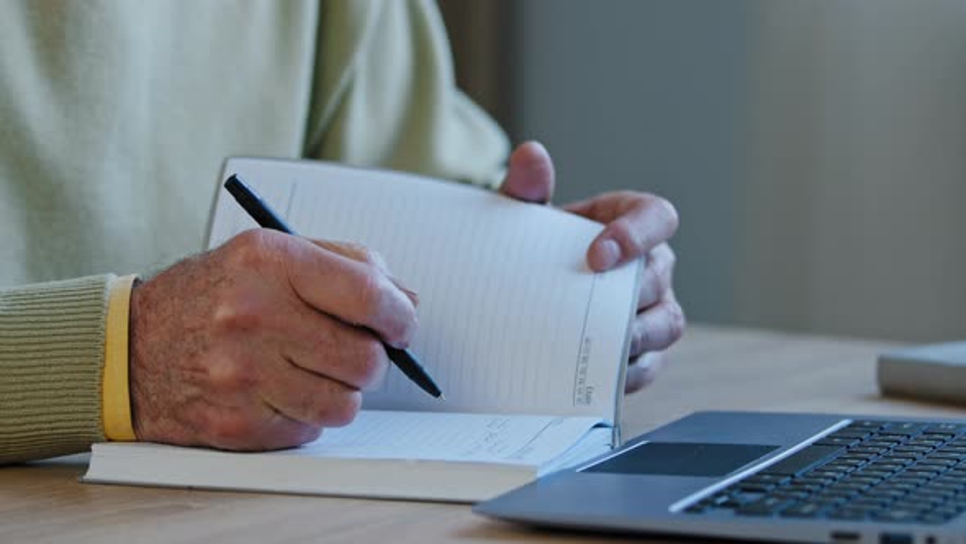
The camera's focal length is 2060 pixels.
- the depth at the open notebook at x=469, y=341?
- 87.7 centimeters
